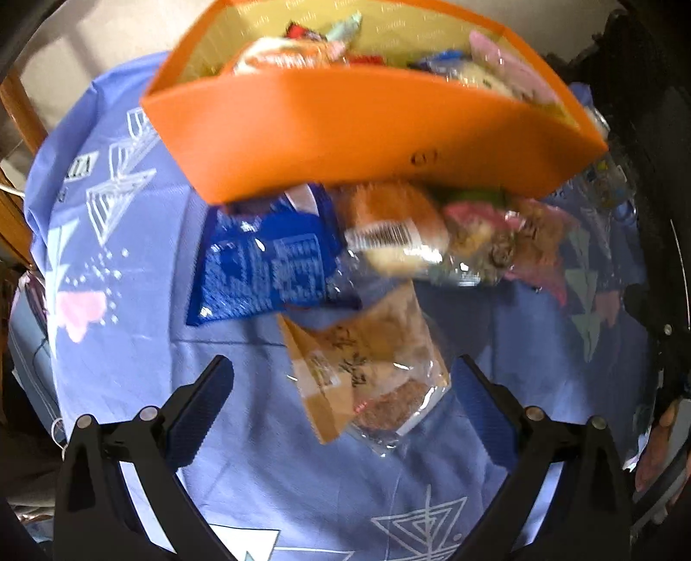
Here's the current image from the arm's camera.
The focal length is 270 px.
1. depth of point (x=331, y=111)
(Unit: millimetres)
112 mm
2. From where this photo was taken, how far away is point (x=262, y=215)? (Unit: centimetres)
14.8 cm
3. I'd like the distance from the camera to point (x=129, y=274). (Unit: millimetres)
168 mm
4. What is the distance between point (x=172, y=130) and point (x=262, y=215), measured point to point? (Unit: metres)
0.075 m
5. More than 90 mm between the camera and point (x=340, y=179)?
yes
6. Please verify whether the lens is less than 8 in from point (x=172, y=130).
yes
